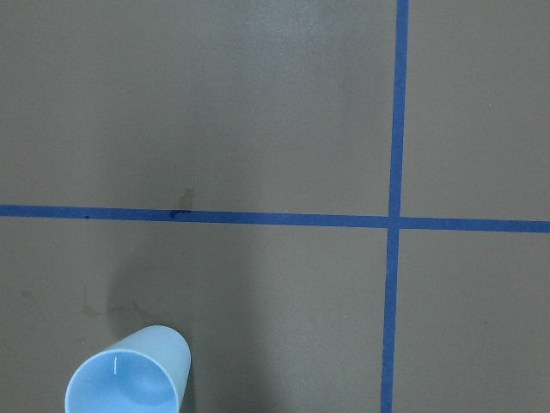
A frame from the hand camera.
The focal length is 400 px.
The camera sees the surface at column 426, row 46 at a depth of 0.333 meters.
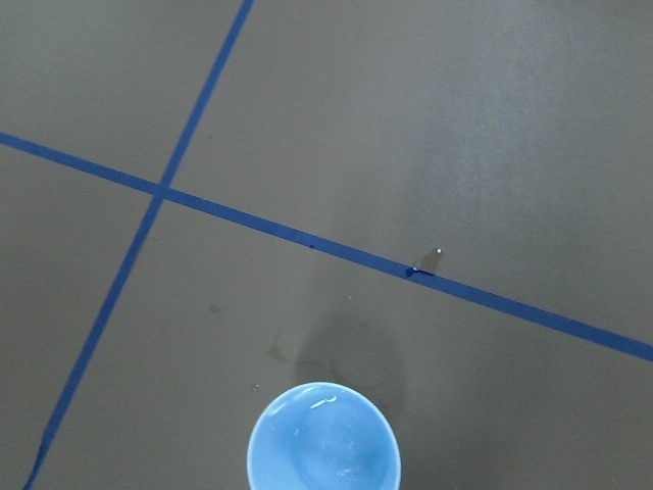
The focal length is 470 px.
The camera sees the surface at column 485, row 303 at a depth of 0.325 meters.
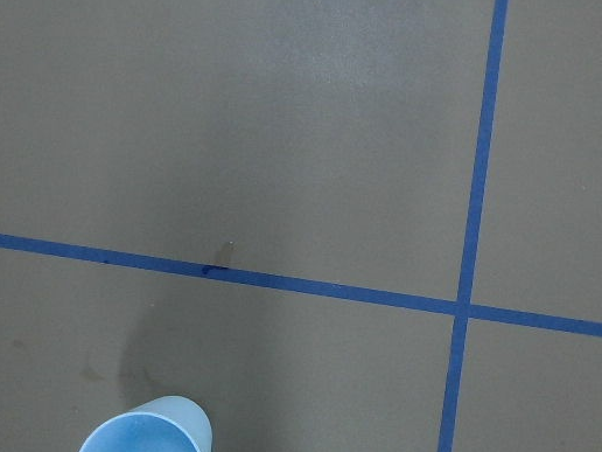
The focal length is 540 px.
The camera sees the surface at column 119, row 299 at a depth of 0.397 meters.
